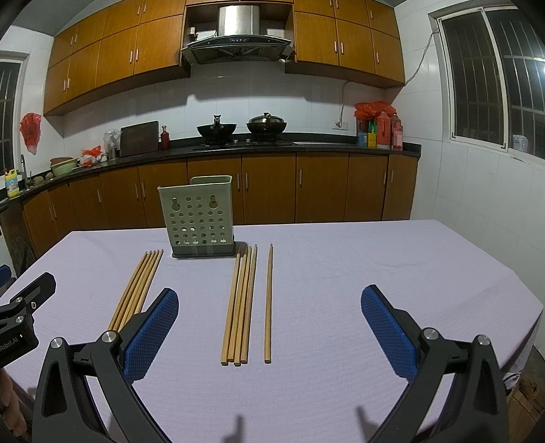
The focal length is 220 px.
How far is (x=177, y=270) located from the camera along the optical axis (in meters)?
0.38

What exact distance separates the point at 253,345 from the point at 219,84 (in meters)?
2.15

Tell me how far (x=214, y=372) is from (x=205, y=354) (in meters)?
0.03

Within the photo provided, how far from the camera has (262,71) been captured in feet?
5.78

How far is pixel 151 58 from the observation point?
4.021 feet

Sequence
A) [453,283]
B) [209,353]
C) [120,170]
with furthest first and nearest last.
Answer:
[120,170] → [453,283] → [209,353]

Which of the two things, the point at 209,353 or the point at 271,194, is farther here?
the point at 271,194

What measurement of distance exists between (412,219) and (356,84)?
1.53 metres

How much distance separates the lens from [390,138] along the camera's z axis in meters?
1.77

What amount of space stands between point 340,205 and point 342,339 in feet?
5.22

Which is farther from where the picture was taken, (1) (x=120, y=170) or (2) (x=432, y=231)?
(1) (x=120, y=170)

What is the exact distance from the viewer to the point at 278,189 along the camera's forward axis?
63.14 inches

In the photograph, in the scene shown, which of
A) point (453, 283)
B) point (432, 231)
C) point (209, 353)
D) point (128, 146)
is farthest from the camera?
point (128, 146)

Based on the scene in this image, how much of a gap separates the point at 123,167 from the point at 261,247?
1479 millimetres

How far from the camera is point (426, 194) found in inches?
65.08

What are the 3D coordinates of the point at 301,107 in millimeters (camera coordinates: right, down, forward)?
(283, -1123, 1945)

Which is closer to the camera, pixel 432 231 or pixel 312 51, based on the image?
pixel 432 231

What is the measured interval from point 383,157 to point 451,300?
1.65 meters

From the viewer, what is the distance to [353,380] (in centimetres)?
17.9

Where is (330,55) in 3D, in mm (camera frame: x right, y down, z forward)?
(503, -1430, 1448)

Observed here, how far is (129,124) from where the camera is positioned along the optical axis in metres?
1.71

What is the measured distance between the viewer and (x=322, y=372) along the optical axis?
0.635ft

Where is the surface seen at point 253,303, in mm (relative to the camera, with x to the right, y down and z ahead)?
(-27, 120, 306)
